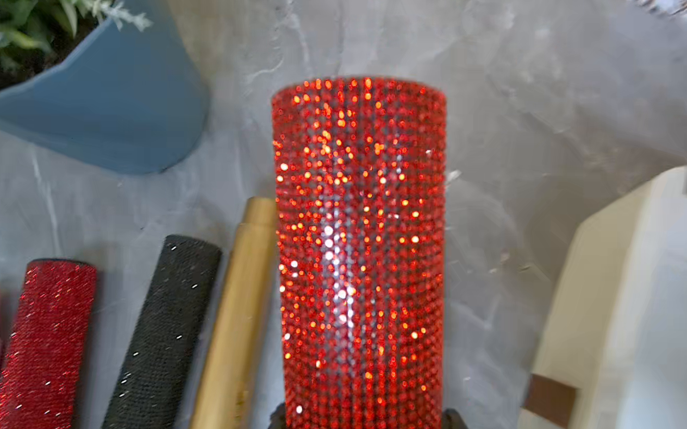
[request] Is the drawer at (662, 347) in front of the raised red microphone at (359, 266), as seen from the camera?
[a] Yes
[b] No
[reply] b
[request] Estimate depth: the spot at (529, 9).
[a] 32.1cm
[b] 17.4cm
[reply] a
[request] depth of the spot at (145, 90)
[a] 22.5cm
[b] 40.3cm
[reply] a
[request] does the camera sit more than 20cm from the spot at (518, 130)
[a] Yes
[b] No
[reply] a
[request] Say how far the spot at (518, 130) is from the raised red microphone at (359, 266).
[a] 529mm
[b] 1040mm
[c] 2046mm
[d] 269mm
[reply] d
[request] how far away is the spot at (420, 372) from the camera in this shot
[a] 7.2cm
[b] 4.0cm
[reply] a
